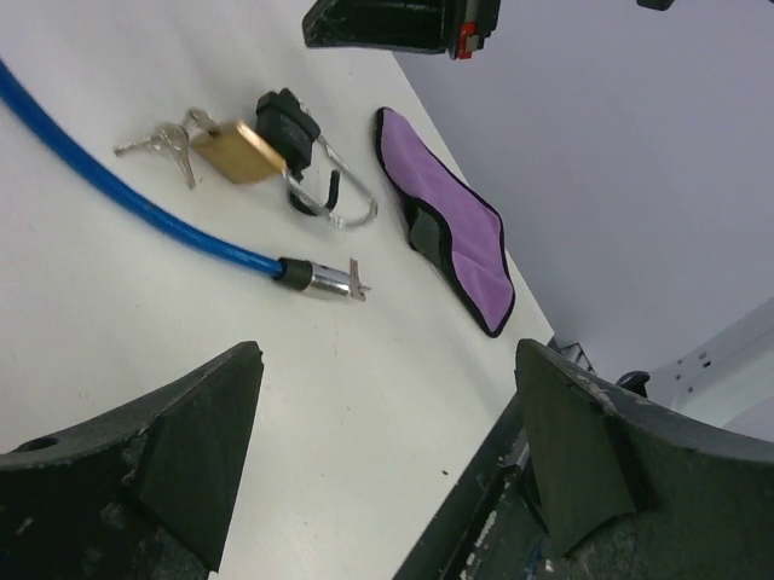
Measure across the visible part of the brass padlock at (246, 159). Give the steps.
Physical size ≈ 4.9 cm
Edge pixels: (211, 128), (266, 178)
Size in the image = √((266 - 211)² + (178 - 128)²) = 74 px
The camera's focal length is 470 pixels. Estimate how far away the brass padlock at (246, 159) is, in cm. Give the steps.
Depth = focal length × physical size / size in the image = 470 × 4.9 / 74 = 31.1 cm
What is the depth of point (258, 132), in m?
0.394
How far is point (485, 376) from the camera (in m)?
0.525
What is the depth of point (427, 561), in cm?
34.4
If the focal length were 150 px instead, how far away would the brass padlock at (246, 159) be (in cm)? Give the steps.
Depth = focal length × physical size / size in the image = 150 × 4.9 / 74 = 9.9 cm
